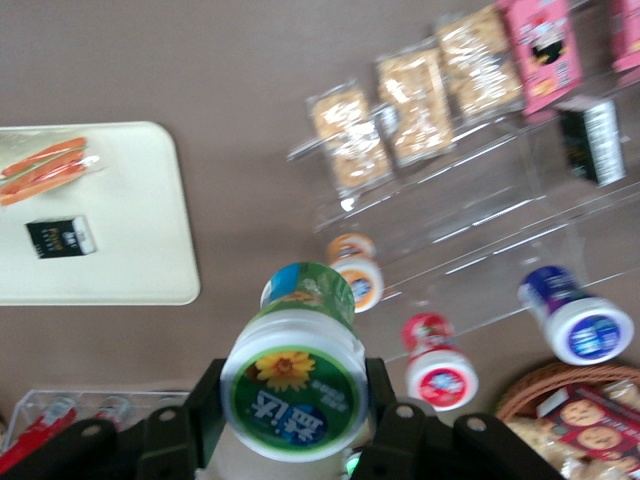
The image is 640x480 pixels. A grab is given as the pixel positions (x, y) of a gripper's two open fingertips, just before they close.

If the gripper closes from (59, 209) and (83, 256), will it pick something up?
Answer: Yes

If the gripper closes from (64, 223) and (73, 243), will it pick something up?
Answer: No

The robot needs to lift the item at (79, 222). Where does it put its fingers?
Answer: [[62, 206], [72, 259]]

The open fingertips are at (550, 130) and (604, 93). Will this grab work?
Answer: Yes

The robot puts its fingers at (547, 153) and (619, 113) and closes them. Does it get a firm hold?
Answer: Yes

